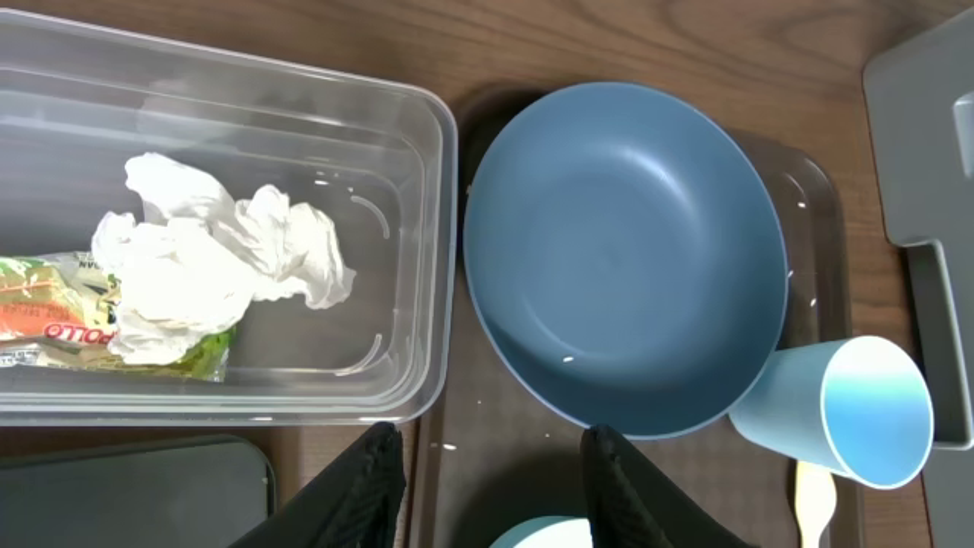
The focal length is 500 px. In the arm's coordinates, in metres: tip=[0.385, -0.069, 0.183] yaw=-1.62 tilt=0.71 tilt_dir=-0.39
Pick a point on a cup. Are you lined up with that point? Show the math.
Cup: pixel (837, 408)
Spot straight below the gripper: (418, 416)
Offset right in the picture ≈ 0.264 m
Offset up in the picture ≈ -0.003 m
Picture right, in the arm's axes = (cos(yaw), sin(yaw)) = (cos(-1.62), sin(-1.62)) = (-0.049, -0.999)
Picture up, in the arm's axes = (-sin(yaw), cos(yaw)) = (0.999, -0.049)
Move = offset right × picture right + offset up × picture up = 0.264 × (-0.049, -0.999) + (-0.003) × (0.999, -0.049) = (-0.016, -0.264) m
Goal = tip + move = (0.385, -0.069) + (-0.016, -0.264) = (0.369, -0.333) m
Length of the move = √((-0.016)² + (-0.264)²) = 0.264 m
Lined up (within 0.02 m)? 0.264 ≥ 0.02, so no
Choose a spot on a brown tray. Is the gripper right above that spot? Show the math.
Brown tray: pixel (498, 471)
Spot straight below the gripper: (418, 416)
Offset right in the picture ≈ 0.062 m
Offset up in the picture ≈ -0.038 m
Picture right, in the arm's axes = (cos(yaw), sin(yaw)) = (cos(-1.62), sin(-1.62)) = (-0.049, -0.999)
Picture up, in the arm's axes = (-sin(yaw), cos(yaw)) = (0.999, -0.049)
Move = offset right × picture right + offset up × picture up = 0.062 × (-0.049, -0.999) + (-0.038) × (0.999, -0.049) = (-0.041, -0.060) m
Goal = tip + move = (0.385, -0.069) + (-0.041, -0.060) = (0.344, -0.129) m
Length of the move = √((-0.041)² + (-0.060)²) = 0.073 m
Lined up (within 0.02 m)? 0.073 ≥ 0.02, so no
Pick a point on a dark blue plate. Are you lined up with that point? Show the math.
Dark blue plate: pixel (624, 242)
Spot straight below the gripper: (418, 416)
Offset right in the picture ≈ 0.145 m
Offset up in the picture ≈ 0.101 m
Picture right, in the arm's axes = (cos(yaw), sin(yaw)) = (cos(-1.62), sin(-1.62)) = (-0.049, -0.999)
Picture up, in the arm's axes = (-sin(yaw), cos(yaw)) = (0.999, -0.049)
Move = offset right × picture right + offset up × picture up = 0.145 × (-0.049, -0.999) + 0.101 × (0.999, -0.049) = (0.094, -0.150) m
Goal = tip + move = (0.385, -0.069) + (0.094, -0.150) = (0.479, -0.219) m
Length of the move = √(0.094² + (-0.150)²) = 0.177 m
Lined up (within 0.02 m)? 0.177 ≥ 0.02, so no
